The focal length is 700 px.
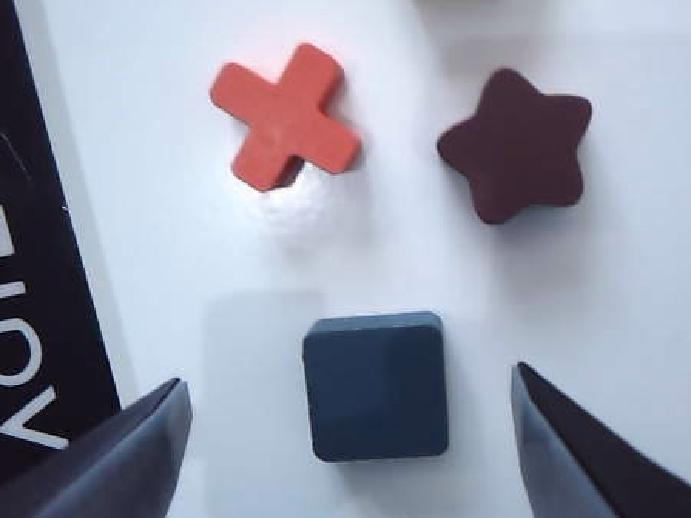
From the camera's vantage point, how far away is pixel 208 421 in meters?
0.192

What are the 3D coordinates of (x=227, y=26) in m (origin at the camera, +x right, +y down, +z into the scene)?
(-0.028, -0.056, 0.173)

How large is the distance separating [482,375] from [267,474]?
0.212 feet

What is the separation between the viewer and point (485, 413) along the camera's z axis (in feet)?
0.596

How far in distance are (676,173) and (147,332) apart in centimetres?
14.0

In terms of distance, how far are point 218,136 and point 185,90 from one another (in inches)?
0.53

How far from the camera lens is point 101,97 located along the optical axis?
0.180 m

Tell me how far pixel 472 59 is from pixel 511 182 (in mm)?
33

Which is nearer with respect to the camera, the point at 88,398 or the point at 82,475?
the point at 82,475

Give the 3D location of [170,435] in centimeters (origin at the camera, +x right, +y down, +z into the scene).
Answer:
(-2.5, 2.5, 10.1)

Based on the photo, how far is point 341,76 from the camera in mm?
166

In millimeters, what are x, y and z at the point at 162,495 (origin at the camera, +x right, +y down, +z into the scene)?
(-25, 33, 99)

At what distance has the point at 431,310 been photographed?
0.586 ft

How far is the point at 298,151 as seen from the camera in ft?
0.535

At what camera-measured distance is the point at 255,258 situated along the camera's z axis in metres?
0.182

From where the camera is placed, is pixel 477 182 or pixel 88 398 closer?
pixel 477 182

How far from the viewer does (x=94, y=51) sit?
0.178m

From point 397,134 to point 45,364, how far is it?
5.70 inches

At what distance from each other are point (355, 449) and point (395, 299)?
0.126ft

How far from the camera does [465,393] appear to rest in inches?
7.14

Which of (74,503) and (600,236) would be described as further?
(600,236)

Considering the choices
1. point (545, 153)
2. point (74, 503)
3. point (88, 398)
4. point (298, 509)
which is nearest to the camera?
point (74, 503)

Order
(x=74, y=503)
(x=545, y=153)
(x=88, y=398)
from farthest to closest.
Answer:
1. (x=88, y=398)
2. (x=545, y=153)
3. (x=74, y=503)
